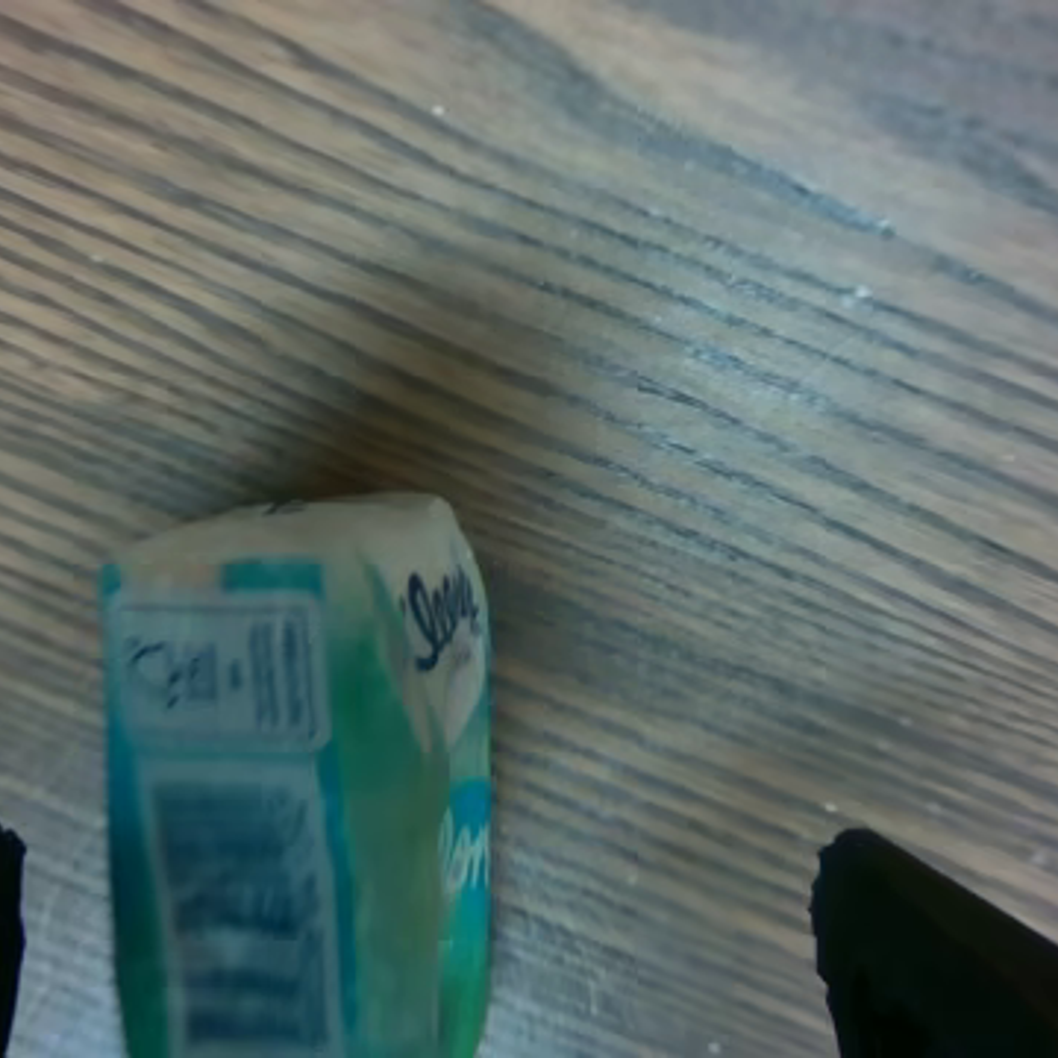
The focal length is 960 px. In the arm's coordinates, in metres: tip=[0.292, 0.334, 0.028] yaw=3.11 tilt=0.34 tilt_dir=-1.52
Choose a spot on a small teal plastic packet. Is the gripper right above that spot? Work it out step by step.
Small teal plastic packet: at (295, 612)
Going straight down, the gripper lands at: (439, 874)
Error right in the picture ≈ -0.012 m
Error up in the picture ≈ 0.029 m
Picture right, in the arm's axes = (cos(yaw), sin(yaw)) = (cos(3.11), sin(3.11)) = (-1.000, 0.032)
Picture up, in the arm's axes = (-sin(yaw), cos(yaw)) = (-0.032, -1.000)
Move = error right · picture right + error up · picture up = -0.012 · (-1.000, 0.032) + 0.029 · (-0.032, -1.000) = (0.011, -0.029) m
Goal = tip + move = (0.292, 0.334) + (0.011, -0.029) = (0.303, 0.305) m
Length of the move = √(0.011² + (-0.029)²) = 0.031 m
Lined up (within 0.02 m)? 0.031 ≥ 0.02, so no
